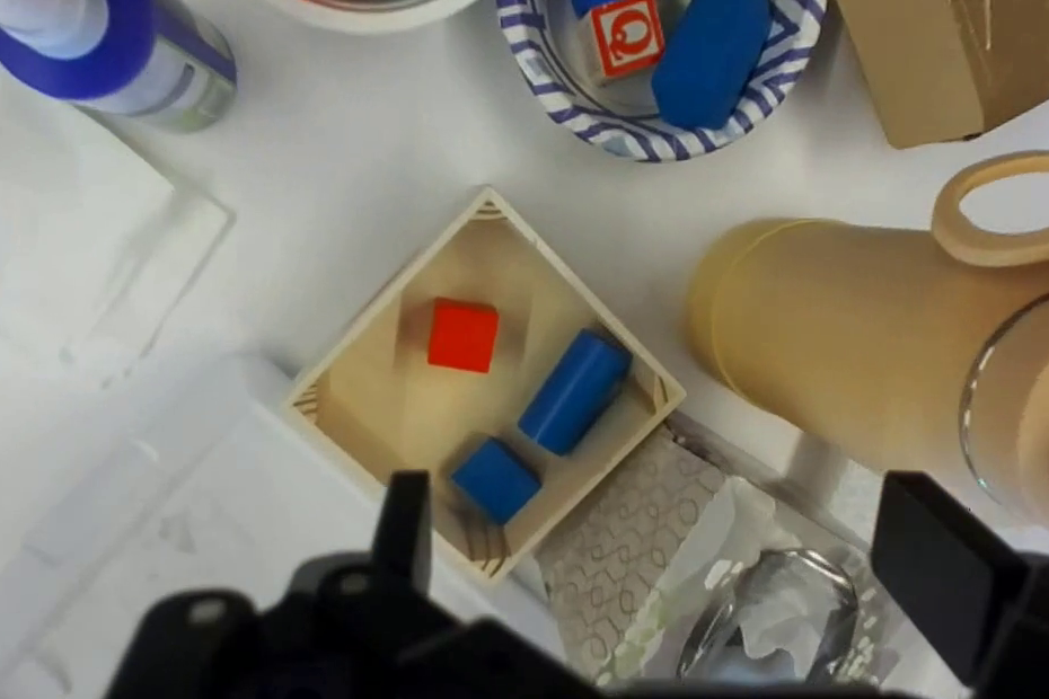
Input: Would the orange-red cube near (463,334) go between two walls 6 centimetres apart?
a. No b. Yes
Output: b
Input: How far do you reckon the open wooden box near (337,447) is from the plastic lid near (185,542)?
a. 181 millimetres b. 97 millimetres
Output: b
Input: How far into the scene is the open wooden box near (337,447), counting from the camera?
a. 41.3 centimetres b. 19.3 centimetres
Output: a
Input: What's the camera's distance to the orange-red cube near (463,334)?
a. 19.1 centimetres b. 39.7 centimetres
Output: b
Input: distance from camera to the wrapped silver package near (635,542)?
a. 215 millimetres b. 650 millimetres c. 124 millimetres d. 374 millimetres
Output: d
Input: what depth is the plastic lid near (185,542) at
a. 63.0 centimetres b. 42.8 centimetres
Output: b
